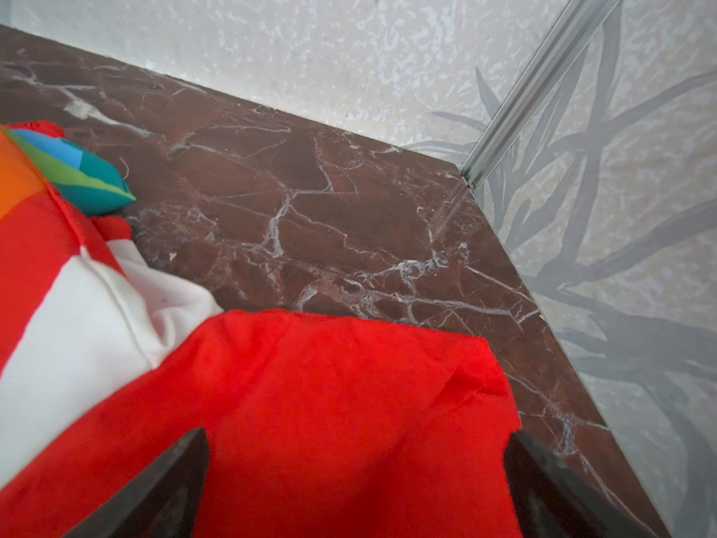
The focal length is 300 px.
Q: What is the depth value of the spot at pixel column 465, row 141? I need it in centimeters.
A: 49.5 cm or so.
Q: Need depth of the spot at pixel column 388, row 27 from the camera. I need it in centimeters.
A: Looks like 37.0 cm.
Q: Camera-to-spot at pixel column 371, row 66 range? I need it in centimeters.
A: 39.6 cm from the camera.
Q: Find the distance between the spot at pixel column 52, row 69 and the camera. I need it in centimeters.
A: Maybe 26.7 cm.
